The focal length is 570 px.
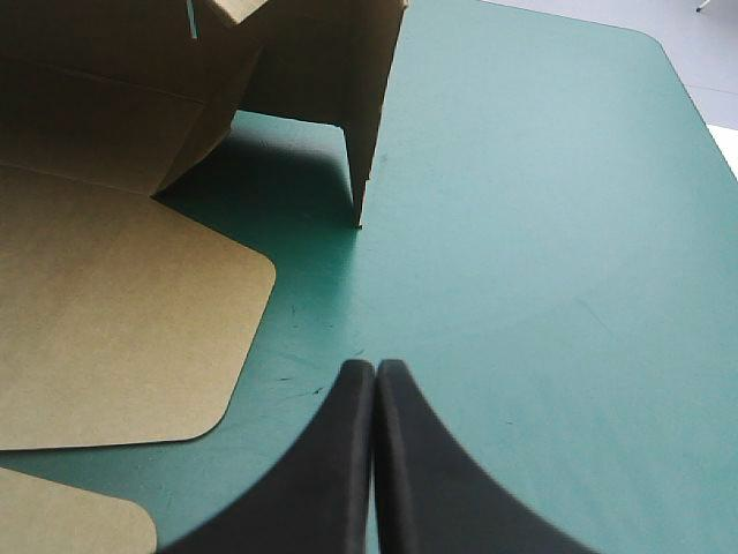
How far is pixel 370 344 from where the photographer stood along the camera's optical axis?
1.068 feet

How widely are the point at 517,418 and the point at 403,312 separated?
87 mm

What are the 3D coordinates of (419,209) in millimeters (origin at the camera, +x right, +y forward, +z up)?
(37, 413, 30)

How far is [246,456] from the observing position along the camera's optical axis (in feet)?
0.890

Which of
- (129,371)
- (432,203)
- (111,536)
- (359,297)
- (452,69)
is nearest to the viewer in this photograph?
(111,536)

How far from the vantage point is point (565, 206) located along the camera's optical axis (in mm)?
443

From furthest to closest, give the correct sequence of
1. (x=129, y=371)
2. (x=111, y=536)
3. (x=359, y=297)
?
1. (x=359, y=297)
2. (x=129, y=371)
3. (x=111, y=536)

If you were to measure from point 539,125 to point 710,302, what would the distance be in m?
0.209

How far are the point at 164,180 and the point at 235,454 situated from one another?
196mm

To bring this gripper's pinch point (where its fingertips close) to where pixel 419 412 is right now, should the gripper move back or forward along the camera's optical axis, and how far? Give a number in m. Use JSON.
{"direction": "back", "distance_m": 0.027}

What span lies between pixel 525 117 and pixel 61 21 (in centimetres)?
37.8

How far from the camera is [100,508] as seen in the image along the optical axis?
245 mm

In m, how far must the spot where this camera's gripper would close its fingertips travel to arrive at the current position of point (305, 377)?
0.189

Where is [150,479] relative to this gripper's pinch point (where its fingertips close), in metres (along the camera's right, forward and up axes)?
(-0.099, 0.135, -0.071)

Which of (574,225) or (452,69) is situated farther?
(452,69)

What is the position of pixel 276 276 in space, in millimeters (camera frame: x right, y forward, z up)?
(-56, 348, -16)

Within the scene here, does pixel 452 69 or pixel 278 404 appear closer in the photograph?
pixel 278 404

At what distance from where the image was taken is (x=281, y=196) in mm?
397

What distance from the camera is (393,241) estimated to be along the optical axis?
385 mm

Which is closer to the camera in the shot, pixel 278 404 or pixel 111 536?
pixel 111 536

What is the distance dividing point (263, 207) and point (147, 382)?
0.143m

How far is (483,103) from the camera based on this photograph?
529 millimetres

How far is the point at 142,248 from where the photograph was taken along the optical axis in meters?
0.344

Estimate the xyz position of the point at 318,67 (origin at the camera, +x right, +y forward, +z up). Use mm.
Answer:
(-33, 385, 123)

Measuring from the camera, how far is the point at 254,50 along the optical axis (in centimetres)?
38.2

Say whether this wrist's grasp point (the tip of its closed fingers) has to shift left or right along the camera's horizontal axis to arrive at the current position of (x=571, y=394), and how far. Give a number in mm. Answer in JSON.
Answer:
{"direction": "right", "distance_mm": 114}

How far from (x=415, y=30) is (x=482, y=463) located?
0.465 metres
